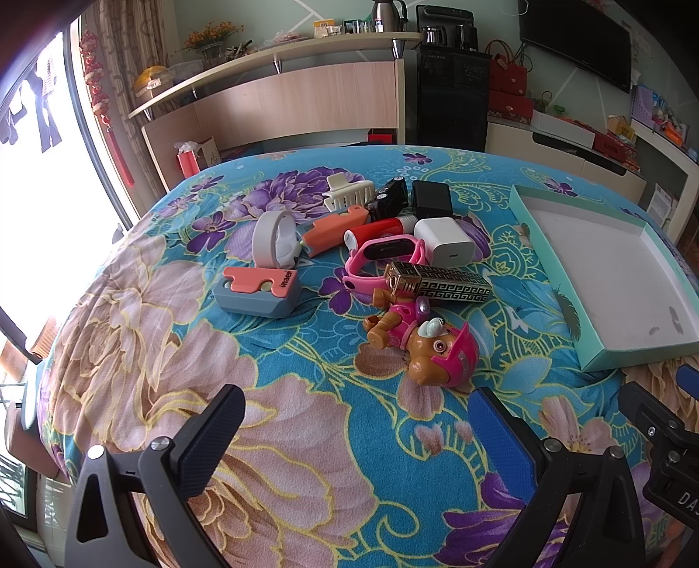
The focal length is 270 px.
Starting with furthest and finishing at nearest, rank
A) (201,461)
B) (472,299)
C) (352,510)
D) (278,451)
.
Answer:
(472,299) → (278,451) → (352,510) → (201,461)

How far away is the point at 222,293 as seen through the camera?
19.1cm

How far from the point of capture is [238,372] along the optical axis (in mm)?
167

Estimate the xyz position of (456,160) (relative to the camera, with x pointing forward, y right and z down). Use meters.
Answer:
(0.350, 0.158, -0.229)

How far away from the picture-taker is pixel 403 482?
117mm

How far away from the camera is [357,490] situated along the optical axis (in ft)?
0.385

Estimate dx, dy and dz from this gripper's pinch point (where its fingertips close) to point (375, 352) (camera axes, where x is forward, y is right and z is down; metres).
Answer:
(0.039, 0.013, -0.007)

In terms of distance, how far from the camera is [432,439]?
130 mm

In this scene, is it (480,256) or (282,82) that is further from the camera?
(282,82)

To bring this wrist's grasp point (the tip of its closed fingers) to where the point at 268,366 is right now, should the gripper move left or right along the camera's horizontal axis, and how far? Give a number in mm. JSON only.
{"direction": "left", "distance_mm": 56}

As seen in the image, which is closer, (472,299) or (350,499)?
(350,499)

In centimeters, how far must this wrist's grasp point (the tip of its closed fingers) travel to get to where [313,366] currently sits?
4.1

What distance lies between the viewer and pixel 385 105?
1.083 meters

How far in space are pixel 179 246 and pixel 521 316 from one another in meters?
0.359

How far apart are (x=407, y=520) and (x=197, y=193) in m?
0.498

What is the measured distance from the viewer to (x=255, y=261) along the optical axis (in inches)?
8.22

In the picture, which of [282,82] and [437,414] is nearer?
[437,414]

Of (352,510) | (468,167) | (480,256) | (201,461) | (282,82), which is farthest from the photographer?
(282,82)

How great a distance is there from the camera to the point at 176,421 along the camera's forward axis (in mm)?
143

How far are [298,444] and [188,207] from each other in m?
0.383

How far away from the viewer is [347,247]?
0.787ft

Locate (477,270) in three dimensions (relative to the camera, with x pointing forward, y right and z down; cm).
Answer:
(21.6, 10.7, -3.3)

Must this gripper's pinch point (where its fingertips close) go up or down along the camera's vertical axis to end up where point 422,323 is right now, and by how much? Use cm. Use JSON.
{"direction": "up", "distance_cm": 2.5}

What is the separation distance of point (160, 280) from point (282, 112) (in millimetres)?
1399

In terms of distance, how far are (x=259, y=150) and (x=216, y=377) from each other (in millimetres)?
1744

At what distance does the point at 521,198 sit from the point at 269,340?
0.319 metres

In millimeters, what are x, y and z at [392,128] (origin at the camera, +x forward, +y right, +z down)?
(1191, 200, -961)
